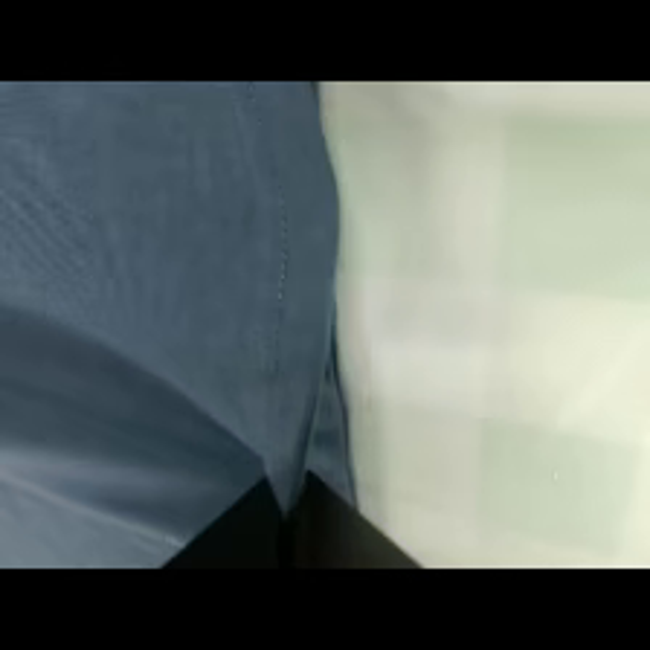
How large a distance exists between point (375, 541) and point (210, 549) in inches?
1.40

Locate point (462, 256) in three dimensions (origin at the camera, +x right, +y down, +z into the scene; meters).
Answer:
(0.047, -0.027, 0.174)

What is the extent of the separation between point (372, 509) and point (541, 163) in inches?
5.23

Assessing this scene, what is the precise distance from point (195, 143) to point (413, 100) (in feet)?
0.199

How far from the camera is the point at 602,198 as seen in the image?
0.498 feet

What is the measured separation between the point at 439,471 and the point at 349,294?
6.8 centimetres

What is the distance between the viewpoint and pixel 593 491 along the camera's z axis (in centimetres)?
19.7

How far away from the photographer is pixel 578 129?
146 mm

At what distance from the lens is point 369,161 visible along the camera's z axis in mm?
170

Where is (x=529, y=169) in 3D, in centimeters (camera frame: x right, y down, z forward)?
(5.8, -4.5, 15.5)

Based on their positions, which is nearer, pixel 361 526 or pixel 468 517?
pixel 361 526

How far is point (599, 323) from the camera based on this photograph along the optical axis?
16.8cm

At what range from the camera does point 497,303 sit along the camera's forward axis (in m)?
0.177

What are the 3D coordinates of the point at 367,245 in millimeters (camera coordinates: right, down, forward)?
(23, -32, 183)

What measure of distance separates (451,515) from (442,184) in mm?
114

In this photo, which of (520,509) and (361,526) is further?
(520,509)

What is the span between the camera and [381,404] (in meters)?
0.211

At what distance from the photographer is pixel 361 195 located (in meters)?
0.176

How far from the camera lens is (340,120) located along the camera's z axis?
0.168 meters

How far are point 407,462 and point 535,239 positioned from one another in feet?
0.291
